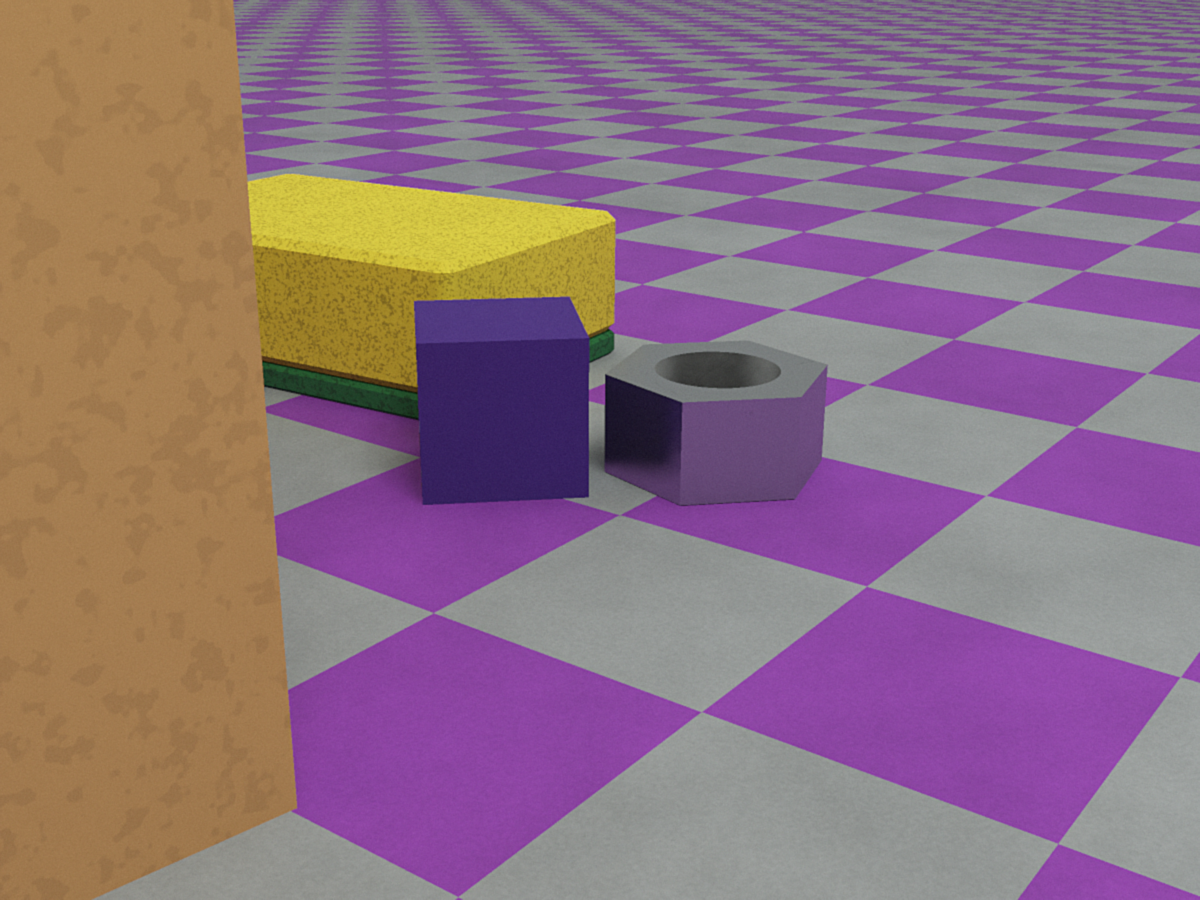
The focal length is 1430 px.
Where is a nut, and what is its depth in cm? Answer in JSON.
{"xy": [715, 425], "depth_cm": 26.1}
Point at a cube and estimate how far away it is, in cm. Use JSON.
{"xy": [502, 400], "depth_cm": 26.1}
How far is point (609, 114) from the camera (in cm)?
81.7
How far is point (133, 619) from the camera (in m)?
0.152
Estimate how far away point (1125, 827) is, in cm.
17.2
